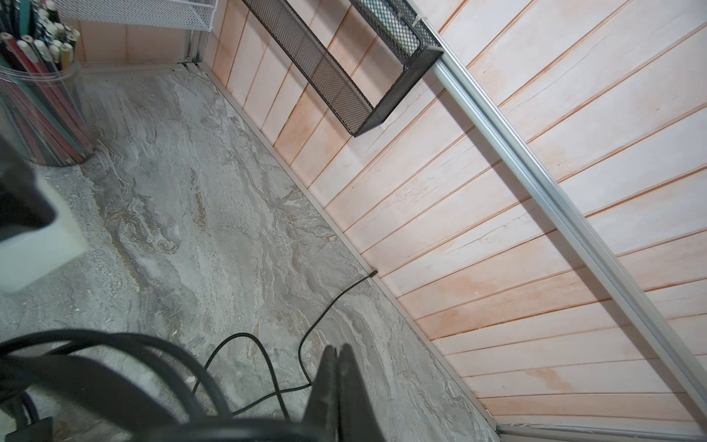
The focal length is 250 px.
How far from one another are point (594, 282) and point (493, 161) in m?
0.252

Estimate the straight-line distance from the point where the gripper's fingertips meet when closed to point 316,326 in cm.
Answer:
40.0

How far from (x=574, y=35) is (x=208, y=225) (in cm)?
58.8

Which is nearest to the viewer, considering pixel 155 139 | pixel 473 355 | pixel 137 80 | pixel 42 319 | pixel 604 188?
pixel 42 319

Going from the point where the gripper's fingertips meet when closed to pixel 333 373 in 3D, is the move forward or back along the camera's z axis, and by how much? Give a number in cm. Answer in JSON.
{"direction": "back", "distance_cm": 1.8}

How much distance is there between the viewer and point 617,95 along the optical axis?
31.4 centimetres

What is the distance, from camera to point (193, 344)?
0.352 meters

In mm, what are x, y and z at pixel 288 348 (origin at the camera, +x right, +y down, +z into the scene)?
(-80, 211, 421)

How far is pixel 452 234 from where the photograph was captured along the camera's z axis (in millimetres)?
502

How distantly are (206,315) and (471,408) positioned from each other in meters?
0.633

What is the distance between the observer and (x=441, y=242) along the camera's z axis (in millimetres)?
520

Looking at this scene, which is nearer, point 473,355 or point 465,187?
point 465,187

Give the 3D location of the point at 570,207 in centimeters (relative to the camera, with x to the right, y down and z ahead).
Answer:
(32.9, -1.1, 34.6)

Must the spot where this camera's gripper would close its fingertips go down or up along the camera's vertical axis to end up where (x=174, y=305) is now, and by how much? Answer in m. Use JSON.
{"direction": "down", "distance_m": 0.072}

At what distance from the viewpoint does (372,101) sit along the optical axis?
0.471 m

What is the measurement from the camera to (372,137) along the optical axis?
1.645 ft

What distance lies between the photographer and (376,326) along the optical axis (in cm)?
54.1

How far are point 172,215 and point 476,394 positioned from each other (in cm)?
80.4

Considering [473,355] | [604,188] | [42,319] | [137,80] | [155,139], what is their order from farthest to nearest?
[473,355]
[137,80]
[155,139]
[604,188]
[42,319]

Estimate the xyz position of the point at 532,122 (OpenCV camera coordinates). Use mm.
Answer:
(292, -131, 367)

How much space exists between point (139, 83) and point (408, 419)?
0.816 metres

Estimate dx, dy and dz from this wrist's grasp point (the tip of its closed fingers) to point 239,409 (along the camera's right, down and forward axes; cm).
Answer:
(-13.4, 20.4, 25.4)

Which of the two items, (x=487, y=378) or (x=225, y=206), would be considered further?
(x=487, y=378)

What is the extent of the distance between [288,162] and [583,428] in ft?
2.819

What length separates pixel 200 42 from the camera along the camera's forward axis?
1.973ft

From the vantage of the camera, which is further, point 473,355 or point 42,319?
point 473,355

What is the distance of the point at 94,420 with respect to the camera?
27.4cm
